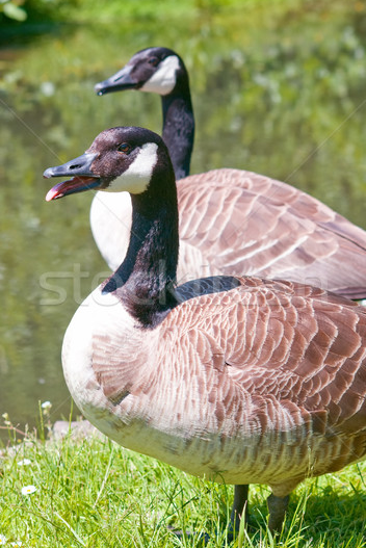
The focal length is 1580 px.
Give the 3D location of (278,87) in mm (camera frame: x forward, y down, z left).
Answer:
(23783, -2803, -1433)

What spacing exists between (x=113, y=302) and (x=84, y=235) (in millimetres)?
8072

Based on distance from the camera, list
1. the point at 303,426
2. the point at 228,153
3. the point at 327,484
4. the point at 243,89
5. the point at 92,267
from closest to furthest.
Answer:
1. the point at 303,426
2. the point at 327,484
3. the point at 92,267
4. the point at 228,153
5. the point at 243,89

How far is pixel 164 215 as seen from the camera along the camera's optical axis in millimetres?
6670

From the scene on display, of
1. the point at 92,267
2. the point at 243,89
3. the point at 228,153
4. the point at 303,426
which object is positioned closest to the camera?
the point at 303,426

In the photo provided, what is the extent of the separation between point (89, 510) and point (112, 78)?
5691 millimetres

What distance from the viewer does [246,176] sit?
1053 centimetres

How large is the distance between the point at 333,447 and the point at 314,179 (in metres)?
10.9

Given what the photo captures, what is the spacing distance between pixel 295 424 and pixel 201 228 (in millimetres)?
3775

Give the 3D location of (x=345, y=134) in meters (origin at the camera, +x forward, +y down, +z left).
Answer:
(19.87, -1.75, -2.05)

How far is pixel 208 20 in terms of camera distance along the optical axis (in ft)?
107

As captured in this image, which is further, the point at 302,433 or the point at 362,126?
the point at 362,126

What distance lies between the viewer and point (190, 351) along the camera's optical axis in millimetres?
6111

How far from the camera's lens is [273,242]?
931cm

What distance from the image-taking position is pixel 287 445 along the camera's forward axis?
6.09 metres

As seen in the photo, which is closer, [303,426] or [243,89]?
[303,426]

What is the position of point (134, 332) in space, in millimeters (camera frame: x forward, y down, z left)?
(6393, 236, 196)

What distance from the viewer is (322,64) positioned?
85.5 feet

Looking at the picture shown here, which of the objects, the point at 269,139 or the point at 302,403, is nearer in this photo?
the point at 302,403

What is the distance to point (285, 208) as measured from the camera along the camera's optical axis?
969cm

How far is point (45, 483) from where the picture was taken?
699cm

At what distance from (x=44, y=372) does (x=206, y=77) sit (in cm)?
1481

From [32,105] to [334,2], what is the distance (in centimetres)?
1628
